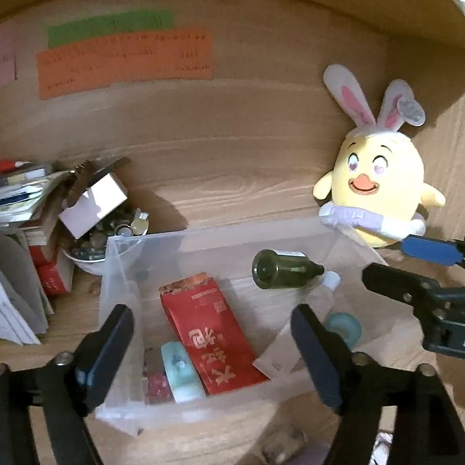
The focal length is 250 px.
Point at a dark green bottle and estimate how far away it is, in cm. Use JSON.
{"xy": [273, 268], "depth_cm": 24.4}
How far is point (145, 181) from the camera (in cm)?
31.5
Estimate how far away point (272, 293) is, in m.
0.272
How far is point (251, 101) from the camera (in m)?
0.290
